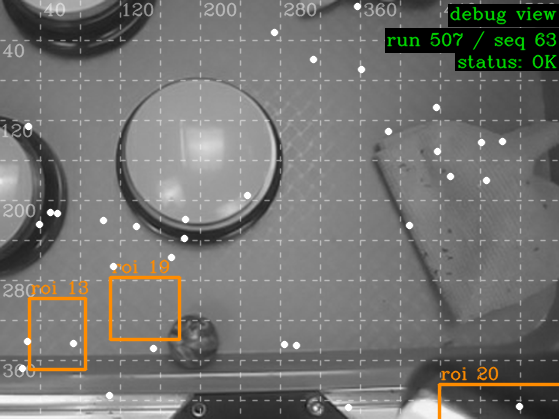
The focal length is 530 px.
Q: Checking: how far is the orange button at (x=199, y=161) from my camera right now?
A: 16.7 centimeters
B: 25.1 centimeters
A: B
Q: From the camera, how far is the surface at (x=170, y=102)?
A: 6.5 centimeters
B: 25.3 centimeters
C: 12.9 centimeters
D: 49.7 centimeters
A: B
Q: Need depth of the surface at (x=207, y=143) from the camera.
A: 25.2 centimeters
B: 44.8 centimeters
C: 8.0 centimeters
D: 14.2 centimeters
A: A
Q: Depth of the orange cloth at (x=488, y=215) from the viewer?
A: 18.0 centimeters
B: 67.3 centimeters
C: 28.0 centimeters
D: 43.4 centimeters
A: C
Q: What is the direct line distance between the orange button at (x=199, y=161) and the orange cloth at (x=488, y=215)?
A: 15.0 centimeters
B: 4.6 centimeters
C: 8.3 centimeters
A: A
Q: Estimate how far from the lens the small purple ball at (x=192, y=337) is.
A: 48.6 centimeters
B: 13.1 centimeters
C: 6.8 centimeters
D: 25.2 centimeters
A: D
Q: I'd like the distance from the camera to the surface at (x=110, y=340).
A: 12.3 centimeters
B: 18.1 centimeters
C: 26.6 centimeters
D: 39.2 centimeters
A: C
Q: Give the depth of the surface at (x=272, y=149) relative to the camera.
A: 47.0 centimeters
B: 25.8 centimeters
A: B
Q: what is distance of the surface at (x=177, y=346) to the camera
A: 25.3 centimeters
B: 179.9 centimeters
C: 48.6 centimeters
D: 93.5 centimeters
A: A
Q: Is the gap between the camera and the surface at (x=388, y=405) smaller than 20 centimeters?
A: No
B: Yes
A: A
